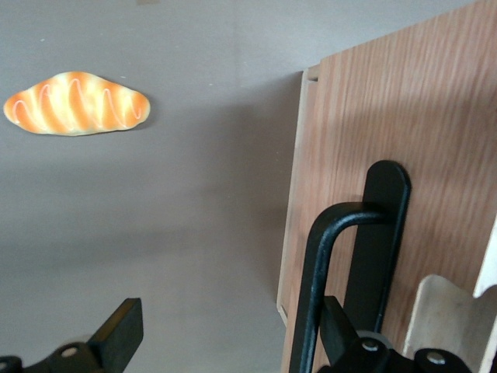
The side of the gripper that the handle seen at <314, 268> is on is the right.
The handle seen at <314, 268> has a depth from the camera of 0.141 m.
